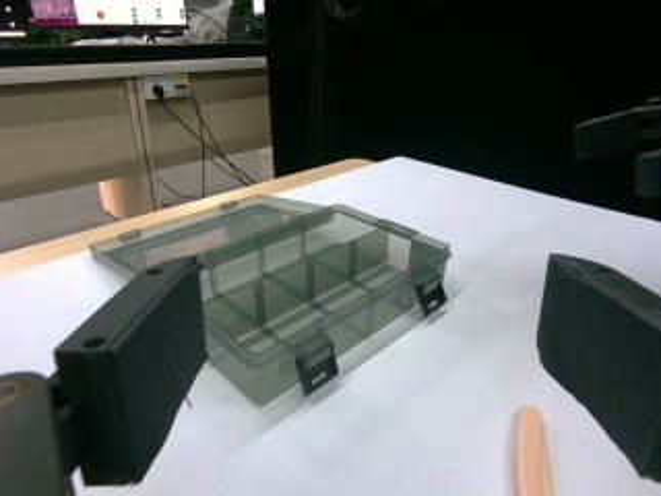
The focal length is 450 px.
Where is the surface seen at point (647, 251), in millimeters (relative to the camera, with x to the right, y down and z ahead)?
(331, 3, 459)

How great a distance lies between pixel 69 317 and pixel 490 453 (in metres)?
0.306

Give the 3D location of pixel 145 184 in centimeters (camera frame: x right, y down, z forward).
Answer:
(-47.8, -16.3, 116.6)

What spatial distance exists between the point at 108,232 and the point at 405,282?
0.361 m

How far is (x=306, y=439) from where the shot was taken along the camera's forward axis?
245 mm

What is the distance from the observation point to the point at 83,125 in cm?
103.1

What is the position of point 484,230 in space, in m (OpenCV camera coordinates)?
(0.173, -0.020, 0.500)

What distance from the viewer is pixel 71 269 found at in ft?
1.328

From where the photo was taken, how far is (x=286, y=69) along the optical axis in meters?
1.118

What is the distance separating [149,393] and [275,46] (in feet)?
3.796

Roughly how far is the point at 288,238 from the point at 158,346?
13.51 inches

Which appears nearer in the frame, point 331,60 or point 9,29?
point 331,60

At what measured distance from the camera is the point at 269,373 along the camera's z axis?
0.851ft

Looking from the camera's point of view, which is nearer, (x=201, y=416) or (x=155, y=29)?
(x=201, y=416)

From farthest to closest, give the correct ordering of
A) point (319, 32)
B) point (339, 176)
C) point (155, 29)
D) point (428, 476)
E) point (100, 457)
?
point (155, 29)
point (319, 32)
point (339, 176)
point (428, 476)
point (100, 457)

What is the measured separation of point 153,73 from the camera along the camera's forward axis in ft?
3.564

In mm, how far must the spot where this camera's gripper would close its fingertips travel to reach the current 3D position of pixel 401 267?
300

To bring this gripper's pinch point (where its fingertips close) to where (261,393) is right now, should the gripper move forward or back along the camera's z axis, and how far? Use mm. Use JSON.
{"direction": "forward", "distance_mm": 148}

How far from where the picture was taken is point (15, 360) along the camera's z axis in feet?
0.972

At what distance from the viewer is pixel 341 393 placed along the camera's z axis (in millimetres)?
275

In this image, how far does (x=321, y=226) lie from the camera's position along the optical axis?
440 mm

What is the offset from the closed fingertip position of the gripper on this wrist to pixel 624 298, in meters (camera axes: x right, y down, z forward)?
(0.040, 0.001, -0.037)

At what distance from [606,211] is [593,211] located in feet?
0.053

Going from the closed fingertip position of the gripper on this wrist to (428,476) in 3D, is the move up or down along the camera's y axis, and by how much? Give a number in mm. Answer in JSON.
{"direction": "down", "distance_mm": 108}

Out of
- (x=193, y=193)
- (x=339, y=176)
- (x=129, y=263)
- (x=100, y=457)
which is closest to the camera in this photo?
(x=100, y=457)

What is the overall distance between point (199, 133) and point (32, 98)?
38.5cm

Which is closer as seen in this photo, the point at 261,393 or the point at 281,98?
the point at 261,393
